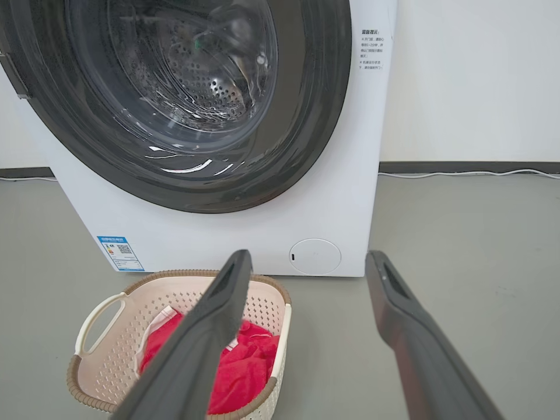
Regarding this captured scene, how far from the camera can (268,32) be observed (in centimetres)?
38.0

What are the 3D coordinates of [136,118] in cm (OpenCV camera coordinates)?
(-23.7, -15.0, 50.7)

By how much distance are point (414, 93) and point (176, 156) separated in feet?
2.23

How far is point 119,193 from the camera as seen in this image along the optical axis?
1.872 ft

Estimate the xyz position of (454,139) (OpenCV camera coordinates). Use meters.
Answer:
(0.534, -0.217, 0.860)

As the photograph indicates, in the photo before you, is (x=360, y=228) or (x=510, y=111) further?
(x=510, y=111)

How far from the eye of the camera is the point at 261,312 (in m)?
0.50

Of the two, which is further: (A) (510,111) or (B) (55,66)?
(A) (510,111)

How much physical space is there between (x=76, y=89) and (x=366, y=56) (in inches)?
17.57

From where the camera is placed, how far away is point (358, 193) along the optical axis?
53.3cm

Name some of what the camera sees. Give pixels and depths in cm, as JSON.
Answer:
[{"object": "basket", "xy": [111, 355], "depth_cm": 45.6}]

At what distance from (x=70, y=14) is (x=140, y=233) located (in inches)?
14.70

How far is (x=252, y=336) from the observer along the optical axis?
1.655 ft

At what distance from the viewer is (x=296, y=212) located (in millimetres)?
564

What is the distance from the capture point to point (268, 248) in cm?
61.8

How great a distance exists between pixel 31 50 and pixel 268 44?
1.131 ft

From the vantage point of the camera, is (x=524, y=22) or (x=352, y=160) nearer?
(x=352, y=160)

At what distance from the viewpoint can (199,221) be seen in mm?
590
